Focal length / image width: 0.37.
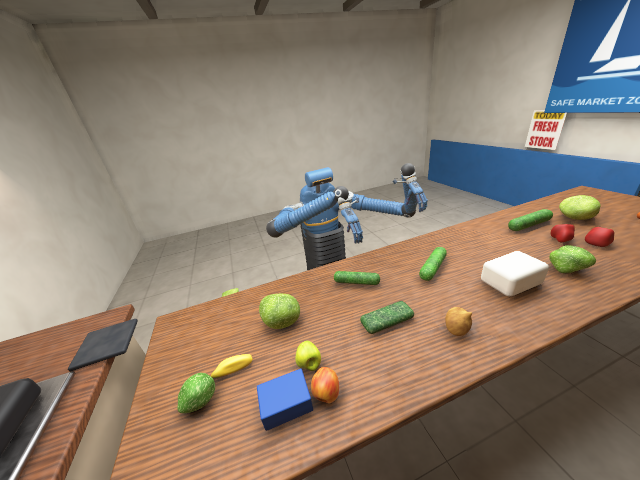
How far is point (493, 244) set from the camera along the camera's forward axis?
1.737m

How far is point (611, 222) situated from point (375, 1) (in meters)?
4.233

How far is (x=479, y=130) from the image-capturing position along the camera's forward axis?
4452 mm

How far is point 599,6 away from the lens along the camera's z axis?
105.99 inches

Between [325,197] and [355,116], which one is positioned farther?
[355,116]

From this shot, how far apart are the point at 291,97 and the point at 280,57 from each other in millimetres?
579

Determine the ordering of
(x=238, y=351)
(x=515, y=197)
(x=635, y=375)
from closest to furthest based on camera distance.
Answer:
1. (x=238, y=351)
2. (x=635, y=375)
3. (x=515, y=197)

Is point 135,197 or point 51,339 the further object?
point 135,197

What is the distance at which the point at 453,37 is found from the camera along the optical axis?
4449 millimetres

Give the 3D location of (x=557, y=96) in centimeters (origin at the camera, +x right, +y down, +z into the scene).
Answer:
(299.1, -180.7, 321.4)

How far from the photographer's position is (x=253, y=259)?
3590mm

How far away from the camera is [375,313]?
1.251 metres

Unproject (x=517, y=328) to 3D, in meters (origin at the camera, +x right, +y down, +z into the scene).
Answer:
(0.884, 0.396, 1.142)

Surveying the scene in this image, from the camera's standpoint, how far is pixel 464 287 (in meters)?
1.407

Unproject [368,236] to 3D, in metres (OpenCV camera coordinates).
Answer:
(0.719, -0.052, 3.784)

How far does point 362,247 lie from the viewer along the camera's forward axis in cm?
353.1

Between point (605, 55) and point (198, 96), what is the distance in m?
5.093

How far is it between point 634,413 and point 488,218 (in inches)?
55.88

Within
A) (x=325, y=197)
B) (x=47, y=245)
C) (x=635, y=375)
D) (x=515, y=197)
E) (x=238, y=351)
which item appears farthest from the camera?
(x=515, y=197)

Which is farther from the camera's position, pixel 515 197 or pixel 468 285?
pixel 515 197

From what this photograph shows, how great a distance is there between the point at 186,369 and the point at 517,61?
17.290 feet

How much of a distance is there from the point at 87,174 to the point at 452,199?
561.3 cm

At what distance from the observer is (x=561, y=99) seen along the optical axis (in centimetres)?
318.5
